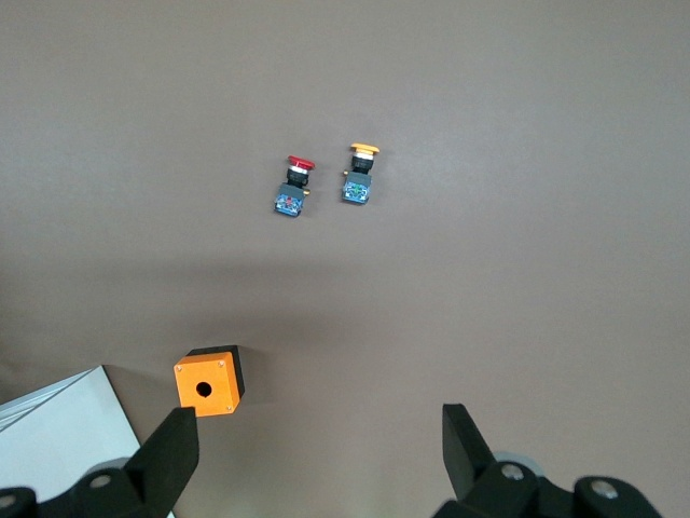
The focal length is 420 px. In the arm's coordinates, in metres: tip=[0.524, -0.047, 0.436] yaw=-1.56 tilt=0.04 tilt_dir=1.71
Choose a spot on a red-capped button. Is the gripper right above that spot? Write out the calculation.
Red-capped button: pixel (295, 161)
Where the gripper would land: (350, 264)
Error right in the picture ≈ -0.071 m
Error up in the picture ≈ 0.144 m
Picture right, in the arm's axes = (cos(yaw), sin(yaw)) = (cos(-1.56), sin(-1.56)) = (0.011, -1.000)
Picture up, in the arm's axes = (-sin(yaw), cos(yaw)) = (1.000, 0.011)
Move = error right × picture right + error up × picture up = -0.071 × (0.011, -1.000) + 0.144 × (1.000, 0.011) = (0.143, 0.073) m
Target = tip + move = (0.524, -0.047) + (0.143, 0.073) = (0.667, 0.026) m
Length of the move = √(0.143² + 0.073²) = 0.161 m
Lined up (within 0.02 m)? 0.161 ≥ 0.02, so no
